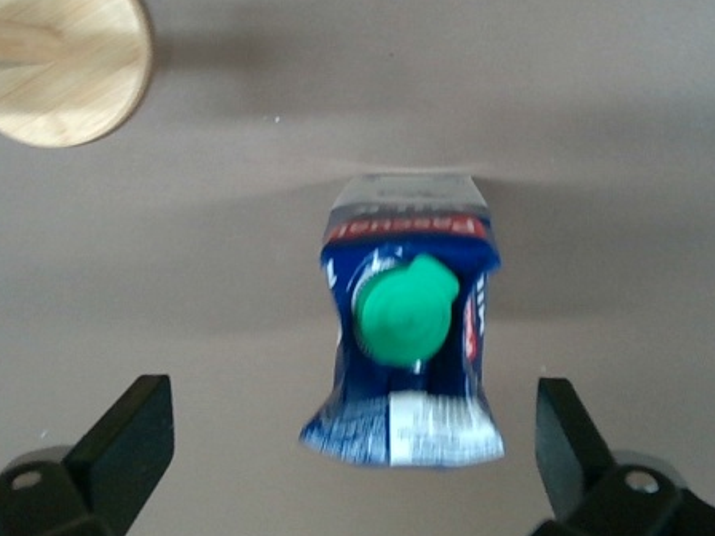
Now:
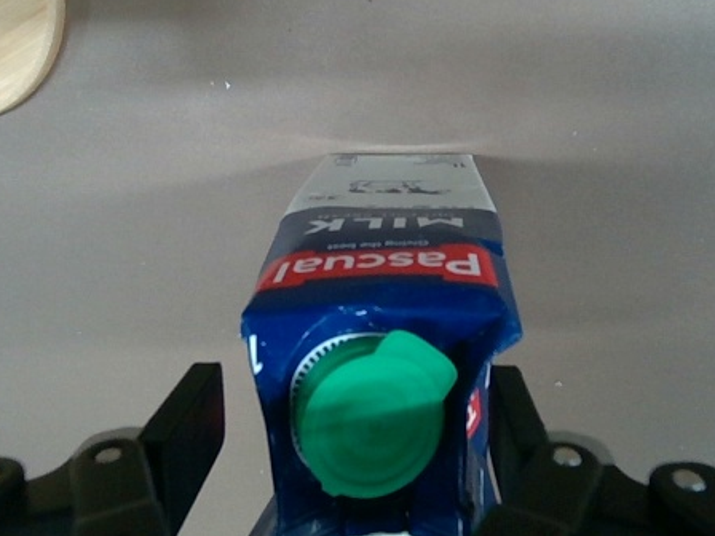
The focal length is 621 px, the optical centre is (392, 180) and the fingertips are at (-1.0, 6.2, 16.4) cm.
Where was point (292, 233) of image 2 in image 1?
[343, 215]
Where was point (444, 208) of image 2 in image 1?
[449, 202]
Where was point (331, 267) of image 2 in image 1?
[375, 228]
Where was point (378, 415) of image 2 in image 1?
[410, 309]
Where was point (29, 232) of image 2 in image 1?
[111, 235]
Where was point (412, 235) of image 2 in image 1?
[428, 213]
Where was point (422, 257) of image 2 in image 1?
[436, 221]
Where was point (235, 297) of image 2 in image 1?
[277, 291]
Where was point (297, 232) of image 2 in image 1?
[347, 214]
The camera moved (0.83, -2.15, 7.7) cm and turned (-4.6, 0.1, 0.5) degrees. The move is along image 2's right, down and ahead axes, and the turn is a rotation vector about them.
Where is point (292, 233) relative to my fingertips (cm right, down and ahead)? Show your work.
Match in image 1: (343, 215)
Lens distortion: small
With the camera's turn undone = (343, 215) rotated by (4.6, -0.1, -0.5) degrees = (342, 166)
Shift in y = 166 − 233 = -67 px
Pixels from centre = 166 − 180 = -14 px
Depth = (focal length × move down − pixels from centre × move ahead) ÷ shift = (621 × (-2.15) − (-14) × 7.7) ÷ (-67) = (-1335.15 − (-107.8)) ÷ (-67) = -1227.35 ÷ (-67) = 18.3 cm
Right of the camera = (x − centre x) × depth ÷ focal length = (292 − 392) × 18.3 ÷ 621 = -2.9 cm
Down from the camera = (y − centre y) × depth ÷ focal length = (233 − 180) × 18.3 ÷ 621 = 1.6 cm
Offset = (right, down, depth) − fingertips = (-2.9, 1.6, 18.3) − (-1.0, 6.2, 16.4) = (-1.9, -4.6, 1.9) cm
Between the fingers? no
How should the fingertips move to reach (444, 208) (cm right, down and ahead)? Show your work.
Match in image 1: (449, 202)
Lens distortion: small
With the camera's turn undone = (449, 202) rotated by (4.6, -0.1, -0.5) degrees = (448, 152)
Shift in y = 152 − 208 = -56 px
Pixels from centre = 152 − 180 = -28 px
Depth = (focal length × move down − pixels from centre × move ahead) ÷ shift = (621 × (-2.15) − (-28) × 7.7) ÷ (-56) = (-1335.15 − (-215.6)) ÷ (-56) = -1119.55 ÷ (-56) = 20.0 cm
Right of the camera = (x − centre x) × depth ÷ focal length = (444 − 392) × 20.0 ÷ 621 = 1.7 cm
Down from the camera = (y − centre y) × depth ÷ focal length = (208 − 180) × 20.0 ÷ 621 = 0.9 cm
Offset = (right, down, depth) − fingertips = (1.7, 0.9, 20.0) − (-1.0, 6.2, 16.4) = (2.7, -5.3, 3.6) cm
Between the fingers? no
